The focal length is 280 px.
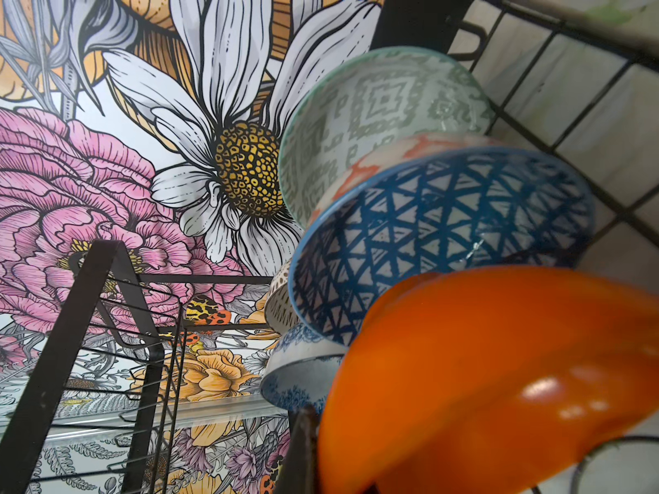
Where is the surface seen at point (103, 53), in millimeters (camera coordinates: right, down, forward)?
(-165, -131, 205)

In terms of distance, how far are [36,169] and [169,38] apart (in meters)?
0.170

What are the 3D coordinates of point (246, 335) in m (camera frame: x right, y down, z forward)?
(-0.156, 0.157, 0.510)

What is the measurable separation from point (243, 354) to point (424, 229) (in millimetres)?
511

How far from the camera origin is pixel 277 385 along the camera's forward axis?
0.711ft

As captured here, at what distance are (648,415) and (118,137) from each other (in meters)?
0.356

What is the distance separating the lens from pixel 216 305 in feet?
1.410

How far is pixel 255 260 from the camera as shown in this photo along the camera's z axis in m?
0.380

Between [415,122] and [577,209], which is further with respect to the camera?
[415,122]

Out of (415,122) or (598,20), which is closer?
(598,20)

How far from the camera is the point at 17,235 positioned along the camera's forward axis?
0.937ft

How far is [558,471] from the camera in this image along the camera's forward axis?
4.29 inches

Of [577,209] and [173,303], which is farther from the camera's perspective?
[173,303]

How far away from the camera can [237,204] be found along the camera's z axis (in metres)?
0.313

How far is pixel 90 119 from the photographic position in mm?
230

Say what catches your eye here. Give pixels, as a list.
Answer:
- orange bowl (514, 385)

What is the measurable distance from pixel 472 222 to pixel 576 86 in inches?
2.68

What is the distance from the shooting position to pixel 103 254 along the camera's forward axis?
0.207 metres
